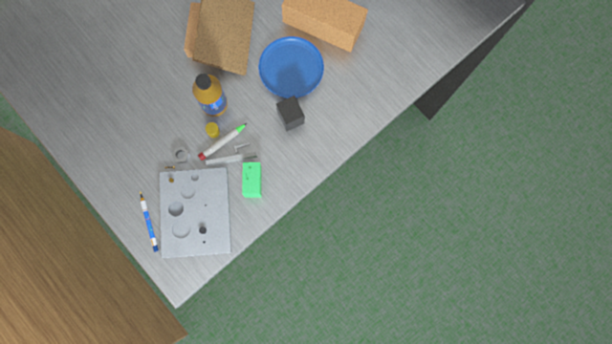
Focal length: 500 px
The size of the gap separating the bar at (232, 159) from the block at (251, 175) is 0.017m.
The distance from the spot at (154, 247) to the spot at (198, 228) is 0.099m.
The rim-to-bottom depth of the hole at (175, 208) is 0.013m.
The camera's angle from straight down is 11°.
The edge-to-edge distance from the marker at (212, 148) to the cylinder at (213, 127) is 0.009m.
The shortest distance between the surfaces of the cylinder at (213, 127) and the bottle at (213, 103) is 0.021m.
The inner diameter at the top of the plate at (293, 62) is 0.143m.
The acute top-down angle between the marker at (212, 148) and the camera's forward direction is 47°.
